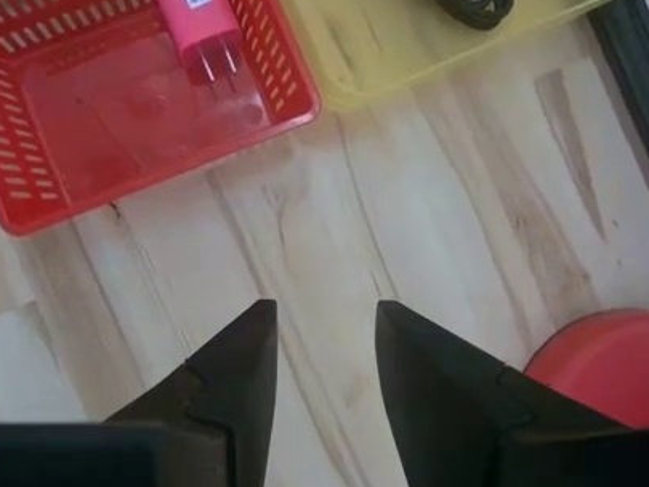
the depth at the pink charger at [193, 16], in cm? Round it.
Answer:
It's roughly 26 cm from the lens.
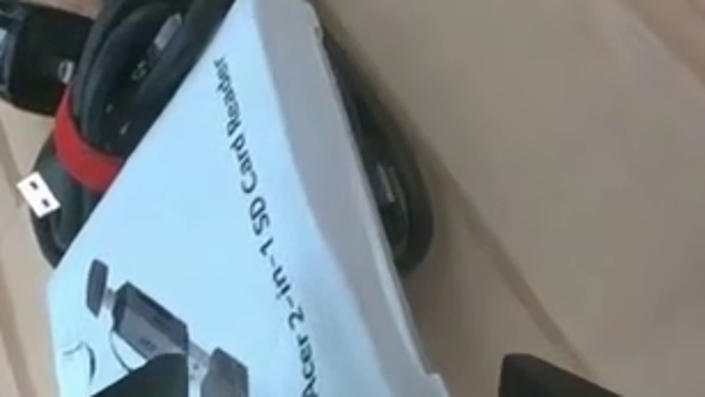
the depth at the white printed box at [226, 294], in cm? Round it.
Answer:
It's roughly 13 cm from the lens.
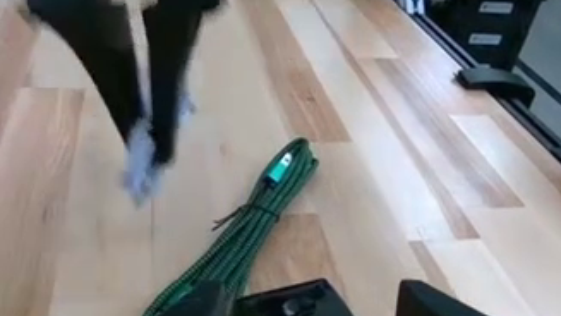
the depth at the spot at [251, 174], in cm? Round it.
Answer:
It's roughly 33 cm from the lens.
